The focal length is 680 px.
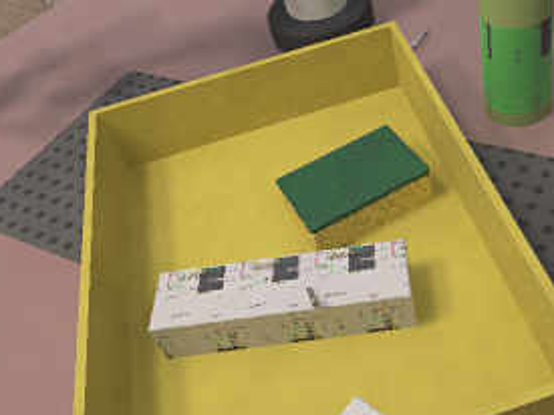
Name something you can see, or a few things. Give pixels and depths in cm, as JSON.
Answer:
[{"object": "sponge", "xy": [355, 188], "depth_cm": 55.4}, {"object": "box", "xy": [283, 301], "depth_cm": 49.2}, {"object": "bottle", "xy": [516, 29], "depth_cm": 53.5}]

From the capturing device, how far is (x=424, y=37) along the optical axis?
736 mm

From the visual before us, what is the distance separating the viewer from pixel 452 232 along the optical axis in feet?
1.779

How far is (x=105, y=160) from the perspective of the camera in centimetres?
64.1

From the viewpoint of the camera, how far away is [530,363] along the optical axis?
0.449 metres

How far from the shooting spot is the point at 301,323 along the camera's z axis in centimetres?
49.4

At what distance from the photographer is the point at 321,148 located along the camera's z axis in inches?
25.73

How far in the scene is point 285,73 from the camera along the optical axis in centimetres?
65.7

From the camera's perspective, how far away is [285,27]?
761mm
